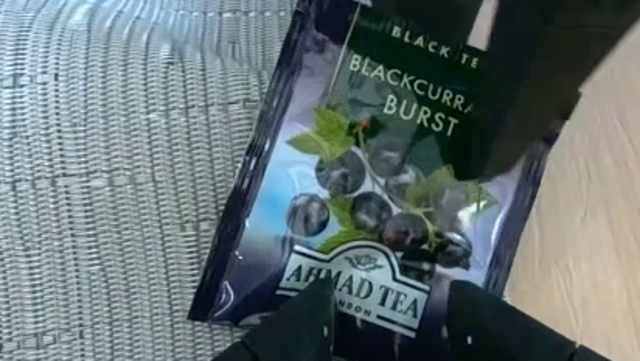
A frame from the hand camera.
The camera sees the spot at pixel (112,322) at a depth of 11.5 centimetres.
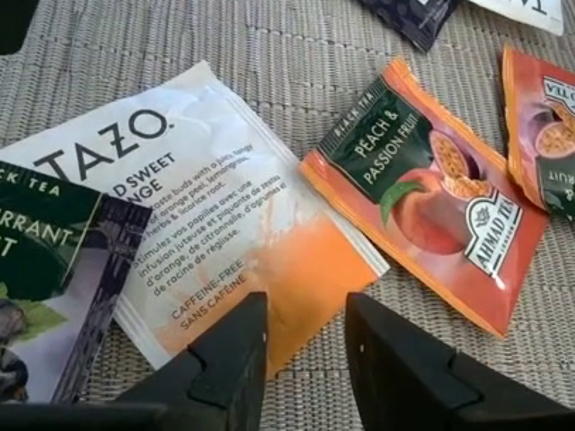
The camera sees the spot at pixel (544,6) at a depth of 19.2 centimetres.
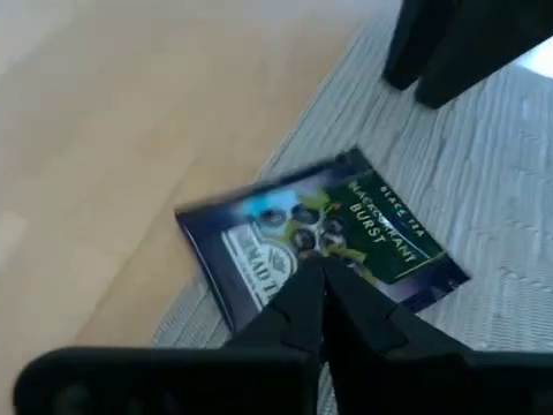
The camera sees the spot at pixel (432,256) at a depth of 12.4 centimetres.
